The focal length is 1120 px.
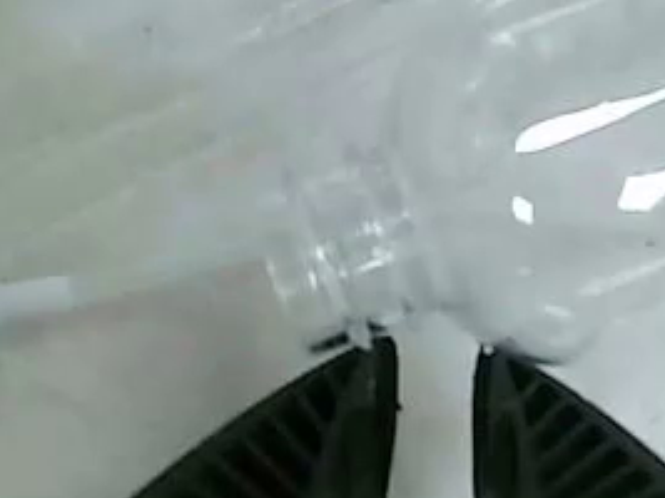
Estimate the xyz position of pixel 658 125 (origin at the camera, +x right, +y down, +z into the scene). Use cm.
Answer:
(4.2, -1.6, 14.3)

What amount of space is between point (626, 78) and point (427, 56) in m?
0.026

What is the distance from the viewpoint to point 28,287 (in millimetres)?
147

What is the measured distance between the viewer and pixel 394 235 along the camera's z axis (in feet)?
0.474

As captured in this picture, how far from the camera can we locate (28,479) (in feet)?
0.477

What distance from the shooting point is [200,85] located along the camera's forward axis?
0.491 feet

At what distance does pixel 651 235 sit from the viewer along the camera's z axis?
14.2cm

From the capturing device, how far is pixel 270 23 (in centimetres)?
15.0

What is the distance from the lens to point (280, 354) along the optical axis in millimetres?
146

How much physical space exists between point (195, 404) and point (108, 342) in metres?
0.013

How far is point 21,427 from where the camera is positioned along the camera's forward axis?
5.78 inches

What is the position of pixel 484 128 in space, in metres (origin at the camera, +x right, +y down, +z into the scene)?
(0.020, -0.016, 0.145)

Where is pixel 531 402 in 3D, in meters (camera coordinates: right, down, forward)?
(0.022, 0.017, 0.123)

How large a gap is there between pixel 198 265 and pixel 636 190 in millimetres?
57

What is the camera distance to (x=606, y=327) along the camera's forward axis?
0.142 m

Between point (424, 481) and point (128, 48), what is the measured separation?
0.068 m

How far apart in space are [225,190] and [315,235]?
0.013 m

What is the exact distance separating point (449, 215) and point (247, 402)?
0.035 metres
